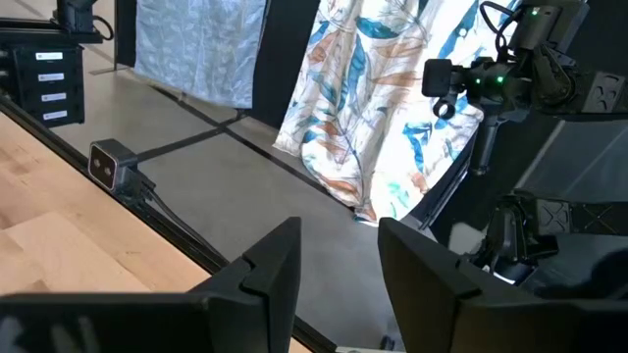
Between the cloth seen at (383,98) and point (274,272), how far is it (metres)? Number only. 2.004
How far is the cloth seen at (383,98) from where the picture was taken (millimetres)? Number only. 1957
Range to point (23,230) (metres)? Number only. 0.305
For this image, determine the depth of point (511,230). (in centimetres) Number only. 41.3
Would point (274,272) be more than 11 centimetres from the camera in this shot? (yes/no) No.
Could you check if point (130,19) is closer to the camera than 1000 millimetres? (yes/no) No.
